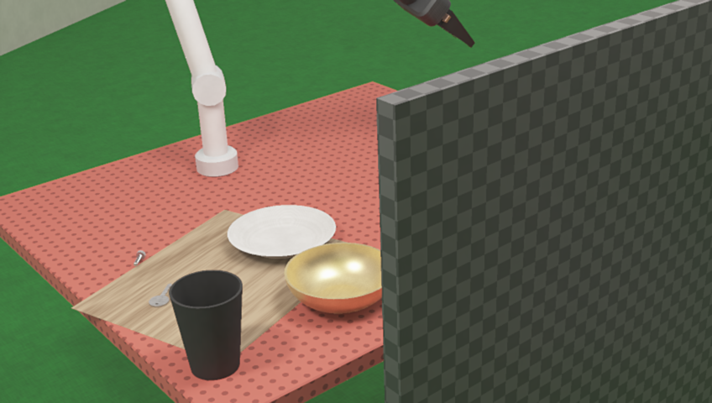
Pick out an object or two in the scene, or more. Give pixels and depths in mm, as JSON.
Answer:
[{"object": "bowl", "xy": [336, 277], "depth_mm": 1379}, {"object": "key", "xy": [160, 299], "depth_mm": 1352}]

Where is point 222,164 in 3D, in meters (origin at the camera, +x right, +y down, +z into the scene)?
(-0.236, -0.065, 1.709)

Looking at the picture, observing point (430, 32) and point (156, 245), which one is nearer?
point (156, 245)

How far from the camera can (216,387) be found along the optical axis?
117.2 centimetres

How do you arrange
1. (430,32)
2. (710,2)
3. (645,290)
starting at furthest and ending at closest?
(430,32)
(645,290)
(710,2)

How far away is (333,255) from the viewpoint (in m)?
1.389

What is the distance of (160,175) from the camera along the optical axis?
173.8cm

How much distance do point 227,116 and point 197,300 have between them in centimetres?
259.0

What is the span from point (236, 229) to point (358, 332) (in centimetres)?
32.4

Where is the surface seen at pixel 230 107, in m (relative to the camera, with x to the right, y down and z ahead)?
(-0.498, -0.375, 3.827)

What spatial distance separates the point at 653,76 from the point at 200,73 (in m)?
0.970

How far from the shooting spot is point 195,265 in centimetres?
143.9

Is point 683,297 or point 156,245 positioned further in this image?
point 156,245

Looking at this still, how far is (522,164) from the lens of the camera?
2.493 feet

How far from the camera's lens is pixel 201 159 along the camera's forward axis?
5.616ft

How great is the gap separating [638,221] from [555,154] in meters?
0.166

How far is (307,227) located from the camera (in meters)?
1.521

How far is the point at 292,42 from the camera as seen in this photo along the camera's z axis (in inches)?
180.24
